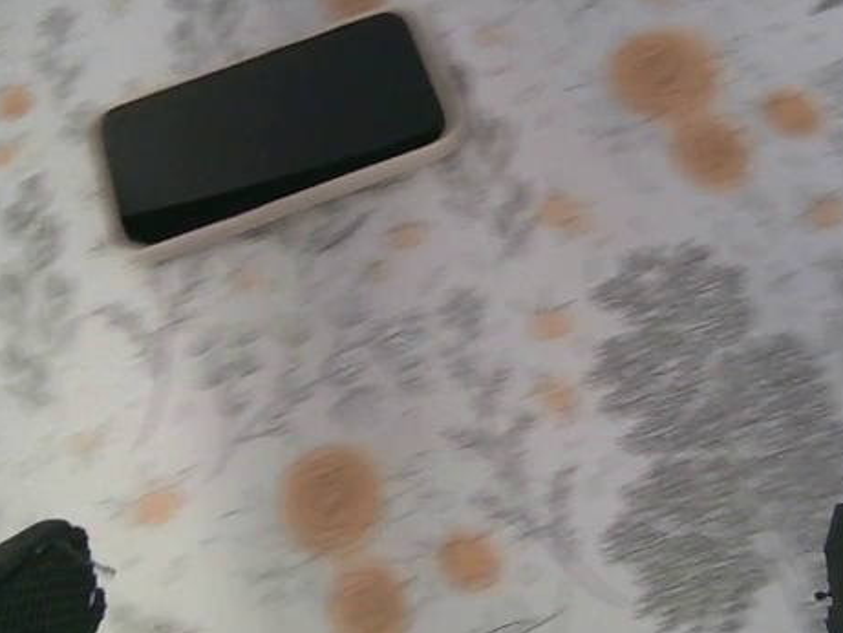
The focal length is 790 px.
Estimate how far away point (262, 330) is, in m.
0.314
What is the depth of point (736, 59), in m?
0.335
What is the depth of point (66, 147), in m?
0.348
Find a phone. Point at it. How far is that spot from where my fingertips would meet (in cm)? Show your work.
Where the fingertips would meet: at (465, 561), depth ≈ 9.5 cm
Phone: at (275, 128), depth ≈ 32.8 cm
Forward = object depth − fingertip depth = 32.8 − 9.5 = 23.3 cm
Right of the fingertips ≈ -7.5 cm
Down from the fingertips ≈ -9.8 cm
Distance = √(forward² + right² + down²) = √(23.3² + (-7.5)² + (-9.8)²) = 26.4 cm
